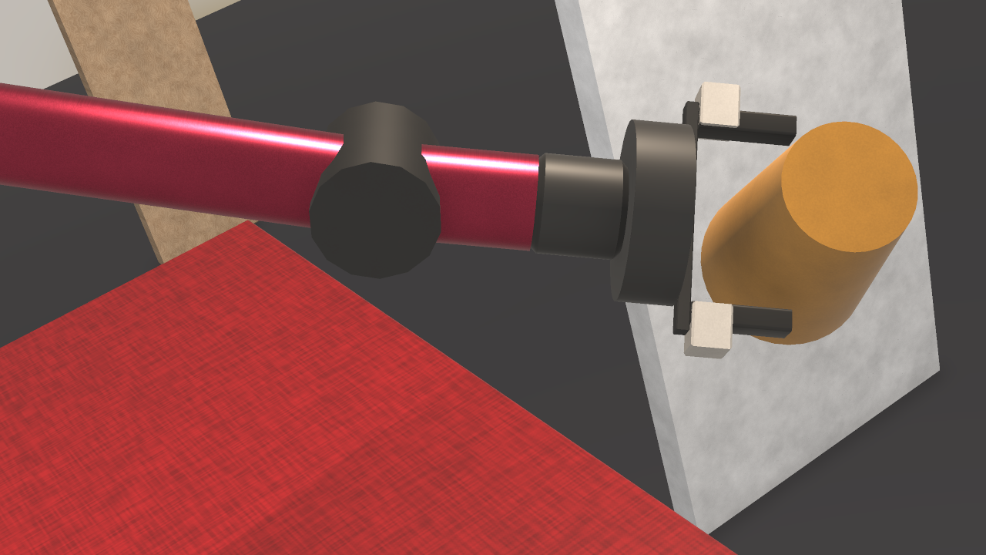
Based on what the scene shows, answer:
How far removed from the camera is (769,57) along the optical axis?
2039mm

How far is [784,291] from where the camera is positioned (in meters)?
0.646

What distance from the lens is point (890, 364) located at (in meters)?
2.414

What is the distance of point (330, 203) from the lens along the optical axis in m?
0.621

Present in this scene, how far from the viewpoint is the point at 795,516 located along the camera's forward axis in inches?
90.08

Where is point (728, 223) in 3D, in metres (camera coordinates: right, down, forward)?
(0.108, -0.025, 0.671)

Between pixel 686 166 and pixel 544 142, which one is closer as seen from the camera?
pixel 686 166

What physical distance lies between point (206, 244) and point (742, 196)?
994 millimetres

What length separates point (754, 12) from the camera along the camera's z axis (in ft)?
6.548

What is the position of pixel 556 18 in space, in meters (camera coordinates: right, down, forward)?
(0.186, -0.755, 4.267)

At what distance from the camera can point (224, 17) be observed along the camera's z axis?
5010 mm

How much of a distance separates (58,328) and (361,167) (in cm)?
95.7

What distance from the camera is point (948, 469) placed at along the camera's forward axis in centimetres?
229.4

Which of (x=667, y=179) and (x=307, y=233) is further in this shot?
(x=307, y=233)

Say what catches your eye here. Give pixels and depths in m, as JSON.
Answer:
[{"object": "cup", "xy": [813, 228], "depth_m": 0.597}]

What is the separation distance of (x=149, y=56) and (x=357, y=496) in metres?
2.390

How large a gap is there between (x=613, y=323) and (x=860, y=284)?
2227 mm

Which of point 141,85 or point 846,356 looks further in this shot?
point 141,85
